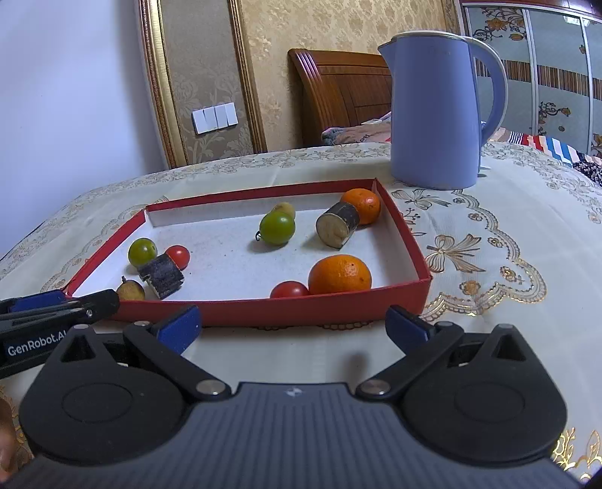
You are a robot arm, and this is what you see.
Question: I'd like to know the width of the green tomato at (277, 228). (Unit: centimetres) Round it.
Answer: 3

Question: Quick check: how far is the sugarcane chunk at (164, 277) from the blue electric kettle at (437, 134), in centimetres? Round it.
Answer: 38

